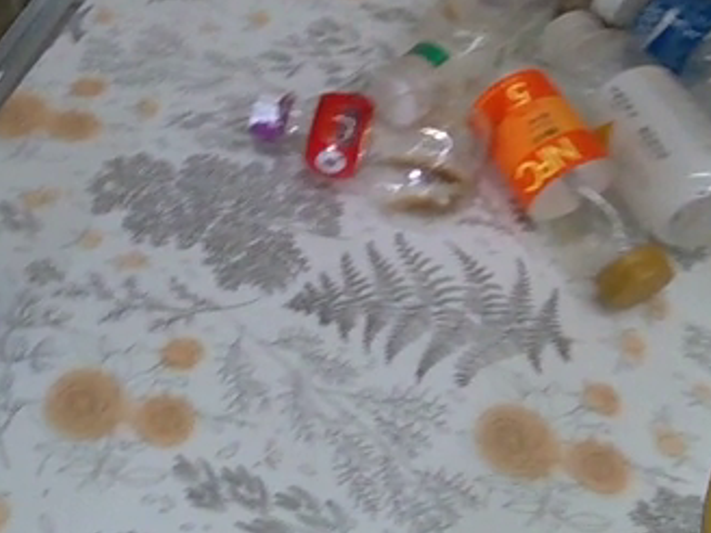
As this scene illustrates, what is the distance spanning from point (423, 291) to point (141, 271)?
16.1 cm

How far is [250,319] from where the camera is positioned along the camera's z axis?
46.2 centimetres

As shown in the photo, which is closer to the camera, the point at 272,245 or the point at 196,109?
the point at 272,245

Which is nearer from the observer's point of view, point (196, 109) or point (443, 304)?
point (443, 304)

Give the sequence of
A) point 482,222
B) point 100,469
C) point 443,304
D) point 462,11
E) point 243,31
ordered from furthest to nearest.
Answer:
point 243,31, point 462,11, point 482,222, point 443,304, point 100,469

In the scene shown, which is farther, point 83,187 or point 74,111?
point 74,111

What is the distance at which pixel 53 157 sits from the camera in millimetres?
511

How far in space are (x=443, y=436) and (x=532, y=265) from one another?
0.132 m

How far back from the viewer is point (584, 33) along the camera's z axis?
1.968ft

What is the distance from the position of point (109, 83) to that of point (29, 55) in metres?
0.082

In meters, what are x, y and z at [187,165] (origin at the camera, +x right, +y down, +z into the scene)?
(-0.107, -0.064, 0.525)

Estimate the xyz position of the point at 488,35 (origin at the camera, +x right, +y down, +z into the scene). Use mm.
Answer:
(89, -156, 571)

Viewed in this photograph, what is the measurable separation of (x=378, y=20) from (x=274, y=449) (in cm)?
36.8

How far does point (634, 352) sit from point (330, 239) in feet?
0.590

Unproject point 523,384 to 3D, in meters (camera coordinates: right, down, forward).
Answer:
(0.087, 0.061, 0.466)

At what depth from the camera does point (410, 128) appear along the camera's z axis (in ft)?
1.745

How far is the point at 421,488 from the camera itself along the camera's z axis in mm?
420

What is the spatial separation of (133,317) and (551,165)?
9.94 inches

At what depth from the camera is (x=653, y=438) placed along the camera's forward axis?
1.505 feet

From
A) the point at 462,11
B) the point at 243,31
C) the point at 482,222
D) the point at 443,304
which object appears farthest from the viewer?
the point at 243,31

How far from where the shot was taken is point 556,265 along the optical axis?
0.521 m

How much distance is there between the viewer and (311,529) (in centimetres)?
39.7

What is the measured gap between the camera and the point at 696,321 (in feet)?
1.681
